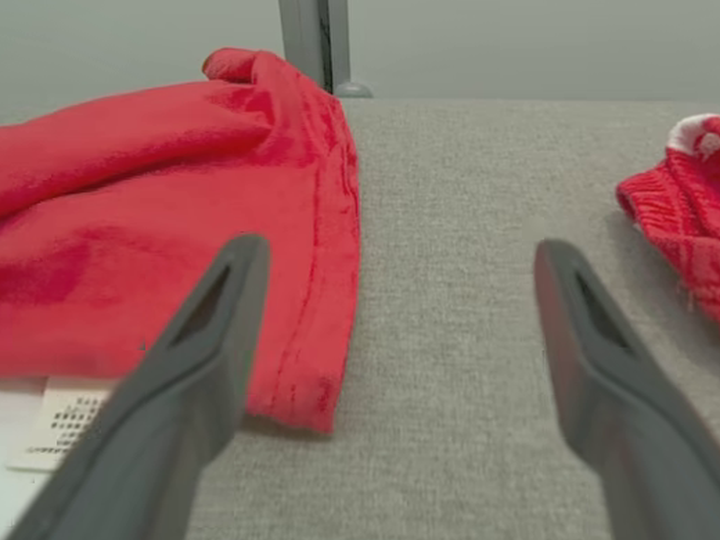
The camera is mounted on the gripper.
How much more remote from the camera is the point at (x=42, y=411) than the point at (x=561, y=280) in mm? No need to be exact. Answer: 99 mm.
I'd like to know how much farther the point at (x=97, y=78) is than the point at (x=205, y=349) from where the camera is. [mm] No need to be exact. Answer: 608 mm.
What's the distance from my viewpoint to the point at (x=75, y=254) in mm? No need to be exact. Answer: 221 mm.
Distance of the point at (x=75, y=254) relative to the point at (x=42, y=411) in mm? No need to be exact. Answer: 52 mm.
Depth reading at the point at (x=357, y=452) in mm? No need to be exact. Answer: 181 mm.
How far from the camera would you say the point at (x=159, y=22) is in mm? No need to be exact. Answer: 652 mm.
